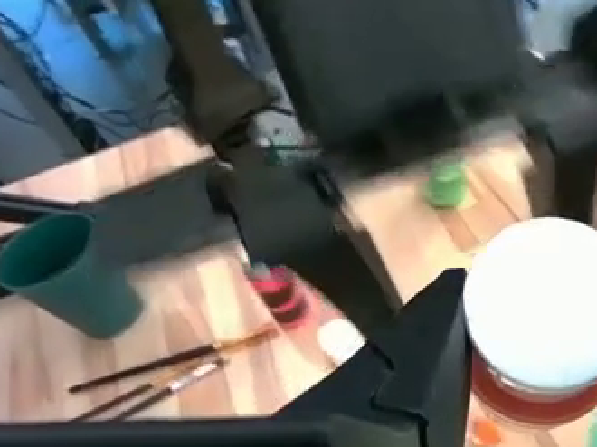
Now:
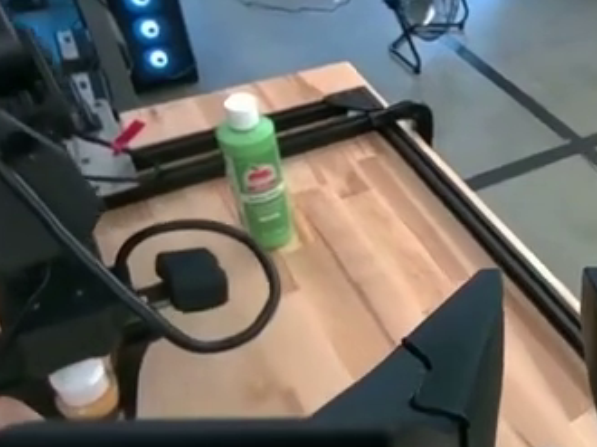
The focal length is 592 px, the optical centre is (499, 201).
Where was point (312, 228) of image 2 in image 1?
[486, 187]
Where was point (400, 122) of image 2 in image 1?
hidden
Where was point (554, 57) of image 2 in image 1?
out of view
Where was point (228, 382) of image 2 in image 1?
hidden
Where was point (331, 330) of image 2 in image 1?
hidden
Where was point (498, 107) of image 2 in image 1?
out of view
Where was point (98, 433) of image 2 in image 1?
on the gripper
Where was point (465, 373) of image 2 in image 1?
on the gripper
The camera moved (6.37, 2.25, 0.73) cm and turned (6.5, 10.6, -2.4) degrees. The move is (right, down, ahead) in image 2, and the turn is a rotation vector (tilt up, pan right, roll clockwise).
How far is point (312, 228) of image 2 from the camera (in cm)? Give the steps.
Same point in image 1: (486, 187)
Lens distortion: small
With the camera's turn undone = (486, 187) rotated by (-6.5, -10.6, 2.4) degrees = (374, 252)
Shift in x = 374 - 312 = 62 px
Pixels from centre = 374 - 499 = -125 px
Depth = (focal length × move right - pixels from centre × move ahead) / shift = (592 × 6.37 - (-125) × 0.73) / 62 = (3771.04 - (-91.25)) / 62 = 3862.29 / 62 = 62.3 cm
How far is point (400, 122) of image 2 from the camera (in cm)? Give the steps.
Same point in image 1: hidden, so can't triangulate
Depth ≈ 77.3 cm
